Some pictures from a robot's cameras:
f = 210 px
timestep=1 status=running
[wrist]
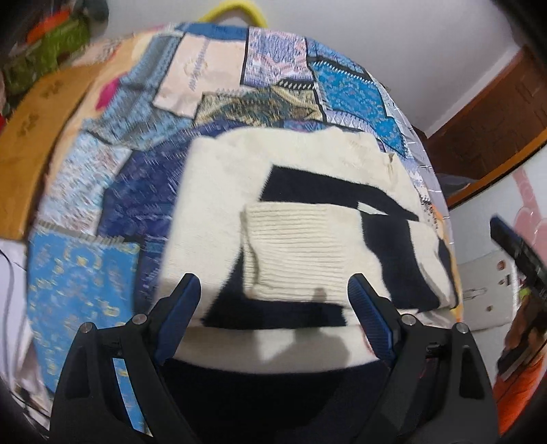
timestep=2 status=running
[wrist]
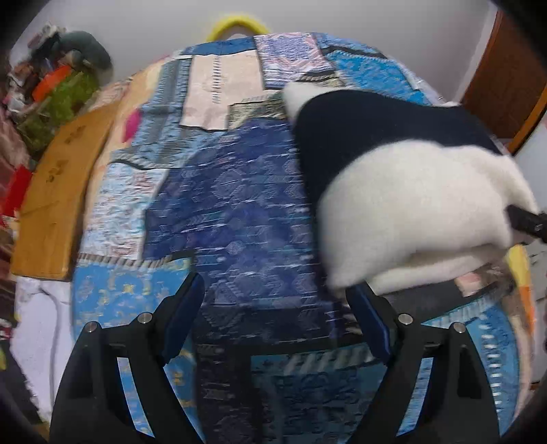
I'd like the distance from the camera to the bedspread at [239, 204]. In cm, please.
17.8
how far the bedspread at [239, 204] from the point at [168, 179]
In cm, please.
11.8
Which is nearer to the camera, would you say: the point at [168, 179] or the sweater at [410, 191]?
sweater at [410, 191]
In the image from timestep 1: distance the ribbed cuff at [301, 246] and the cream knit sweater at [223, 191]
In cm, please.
7.7
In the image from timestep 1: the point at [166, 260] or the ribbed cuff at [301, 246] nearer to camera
point at [166, 260]
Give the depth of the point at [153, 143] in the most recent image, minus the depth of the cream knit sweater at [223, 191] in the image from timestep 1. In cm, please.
10.5
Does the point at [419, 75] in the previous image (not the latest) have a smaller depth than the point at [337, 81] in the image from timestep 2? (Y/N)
N
